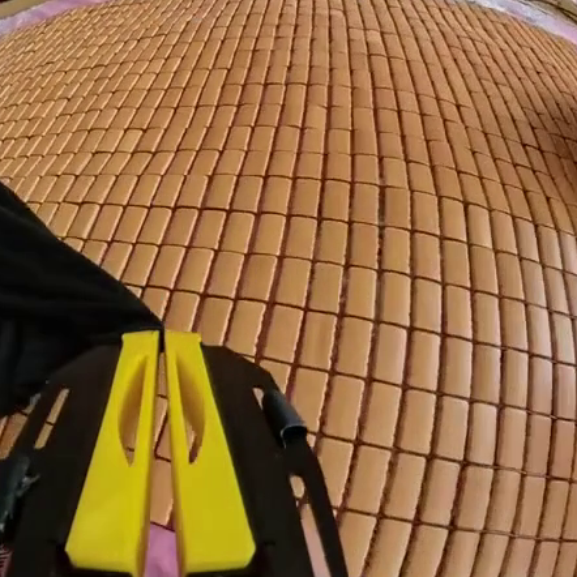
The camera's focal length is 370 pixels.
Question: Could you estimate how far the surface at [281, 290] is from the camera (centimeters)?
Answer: 27.2 centimeters

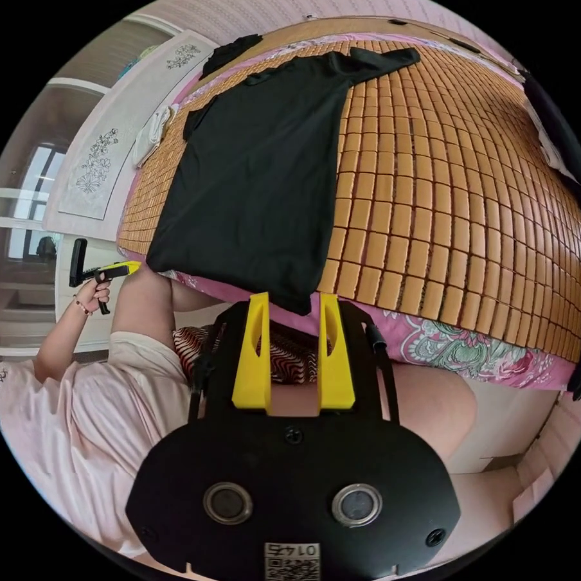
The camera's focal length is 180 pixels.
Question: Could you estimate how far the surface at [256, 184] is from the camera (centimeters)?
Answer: 27.8 centimeters

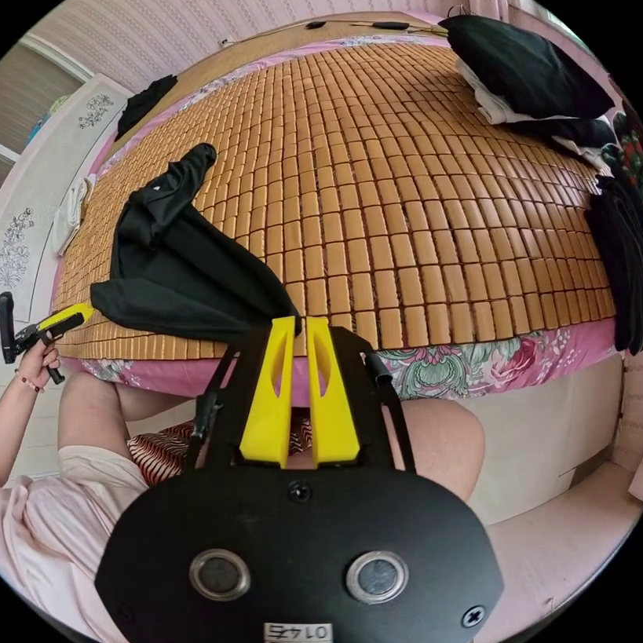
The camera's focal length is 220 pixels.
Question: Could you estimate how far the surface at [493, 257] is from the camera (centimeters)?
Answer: 20.4 centimeters

